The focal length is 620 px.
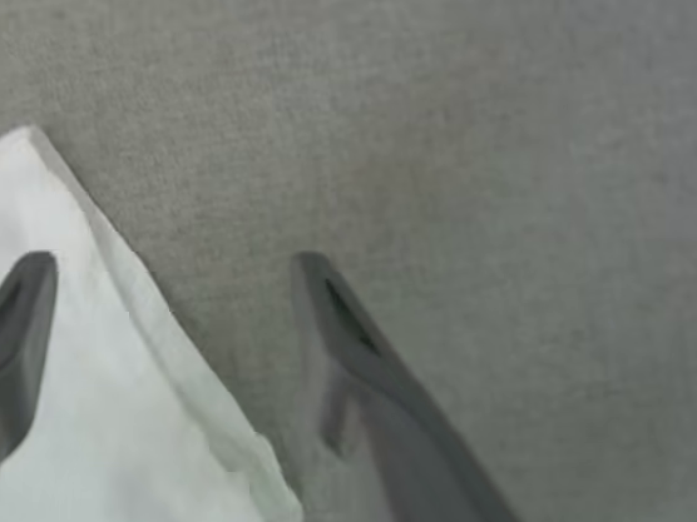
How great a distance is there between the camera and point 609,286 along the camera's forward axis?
7.27 inches

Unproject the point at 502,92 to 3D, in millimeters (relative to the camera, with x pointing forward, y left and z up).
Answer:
(180, -39, 46)

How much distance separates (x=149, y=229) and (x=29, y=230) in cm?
3.4

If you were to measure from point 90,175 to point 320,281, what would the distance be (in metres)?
0.096

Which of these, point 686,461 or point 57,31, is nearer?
point 57,31

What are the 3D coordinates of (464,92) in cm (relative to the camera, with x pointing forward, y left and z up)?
(17.8, -3.0, 4.6)

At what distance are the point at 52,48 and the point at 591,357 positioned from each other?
0.170 meters

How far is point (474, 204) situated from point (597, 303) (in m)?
0.041

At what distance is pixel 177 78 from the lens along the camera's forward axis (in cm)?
16.6

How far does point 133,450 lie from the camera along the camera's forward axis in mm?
165

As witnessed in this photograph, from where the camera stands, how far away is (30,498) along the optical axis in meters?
0.162

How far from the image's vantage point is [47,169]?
15.4 centimetres

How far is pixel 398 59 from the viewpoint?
17.5cm

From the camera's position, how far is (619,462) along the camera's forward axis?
18.6 centimetres

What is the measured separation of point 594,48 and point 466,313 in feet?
0.258

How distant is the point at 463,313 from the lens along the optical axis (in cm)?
17.9

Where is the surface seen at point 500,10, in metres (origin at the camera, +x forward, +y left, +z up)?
(0.180, -0.040, 0.068)

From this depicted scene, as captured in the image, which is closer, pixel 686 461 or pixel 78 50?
pixel 78 50

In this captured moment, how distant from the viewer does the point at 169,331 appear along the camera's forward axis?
0.165 metres

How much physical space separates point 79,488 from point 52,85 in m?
0.117
